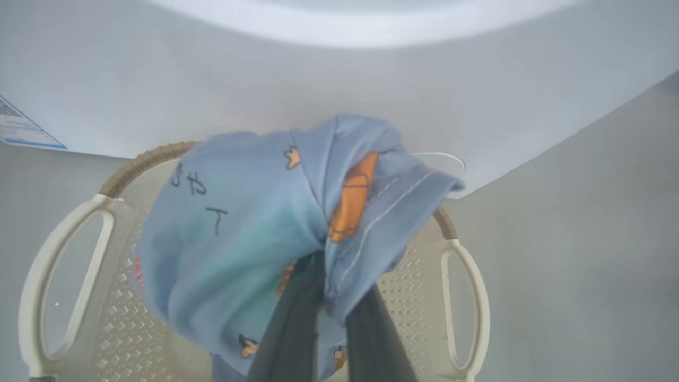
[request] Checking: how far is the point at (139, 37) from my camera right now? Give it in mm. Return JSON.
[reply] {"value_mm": 159}
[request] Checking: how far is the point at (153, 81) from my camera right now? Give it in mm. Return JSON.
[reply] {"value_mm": 193}
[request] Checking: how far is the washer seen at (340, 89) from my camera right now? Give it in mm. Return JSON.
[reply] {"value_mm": 204}
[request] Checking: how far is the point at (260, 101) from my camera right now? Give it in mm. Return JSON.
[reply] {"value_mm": 216}
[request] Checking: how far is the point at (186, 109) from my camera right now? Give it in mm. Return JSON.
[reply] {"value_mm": 222}
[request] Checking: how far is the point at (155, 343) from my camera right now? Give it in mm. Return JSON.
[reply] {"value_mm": 244}
